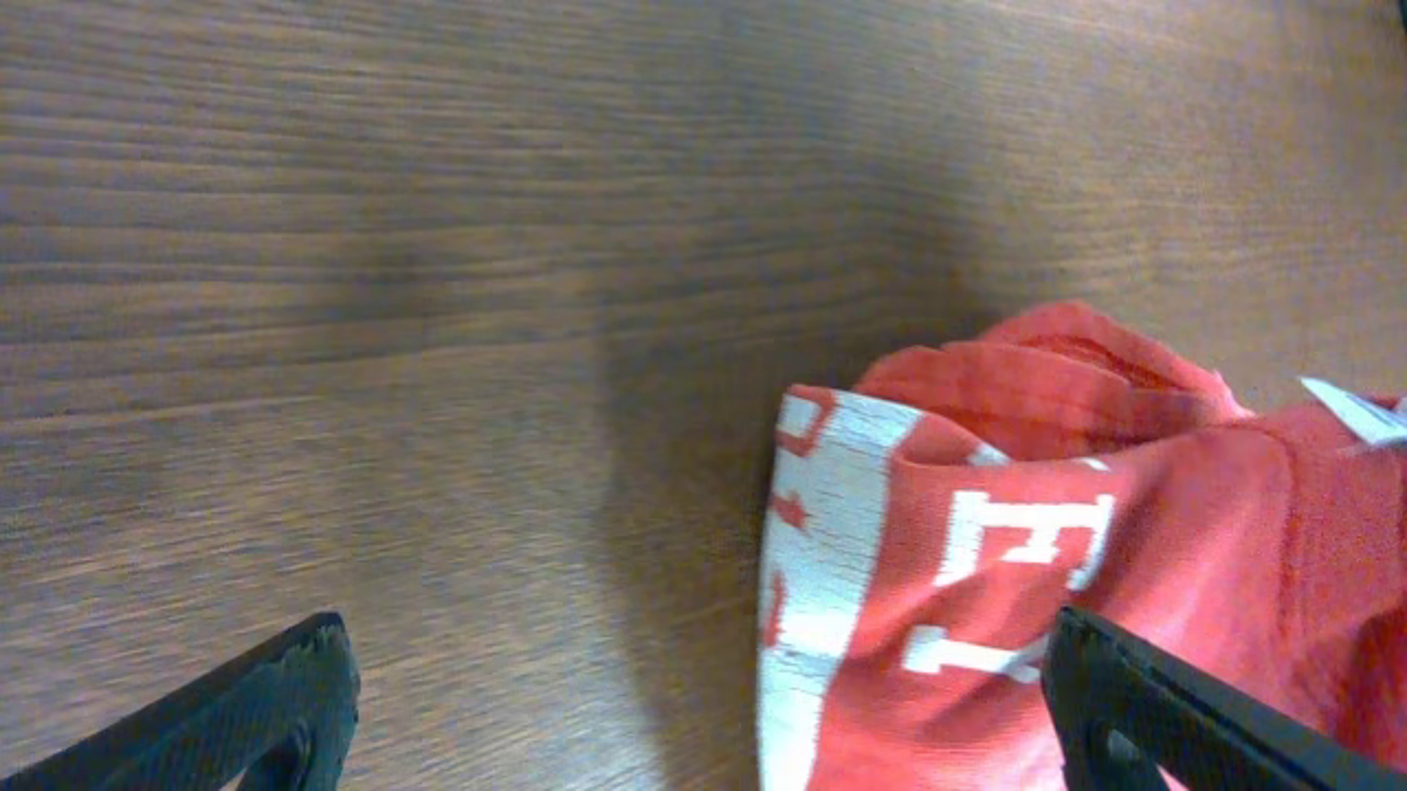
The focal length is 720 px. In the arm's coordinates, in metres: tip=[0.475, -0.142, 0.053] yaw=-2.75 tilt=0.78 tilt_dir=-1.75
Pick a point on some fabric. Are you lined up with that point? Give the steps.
Fabric: pixel (1038, 471)
Going straight down, the gripper lands at: (558, 601)
Offset right in the picture ~ 0.076 m
Offset up in the picture ~ 0.027 m
Picture right, in the arm's axes = (cos(yaw), sin(yaw)) = (cos(-2.75), sin(-2.75)) = (-0.924, -0.382)
Picture up, in the arm's axes = (-sin(yaw), cos(yaw)) = (0.382, -0.924)
Move = offset right * picture right + offset up * picture up = 0.076 * (-0.924, -0.382) + 0.027 * (0.382, -0.924) = (-0.060, -0.054) m
Target = tip + move = (0.475, -0.142) + (-0.060, -0.054) = (0.415, -0.196) m
Distance to move = sqrt((-0.060)**2 + (-0.054)**2) = 0.081 m
Lined up (within 0.02 m)? 0.081 >= 0.02, so no
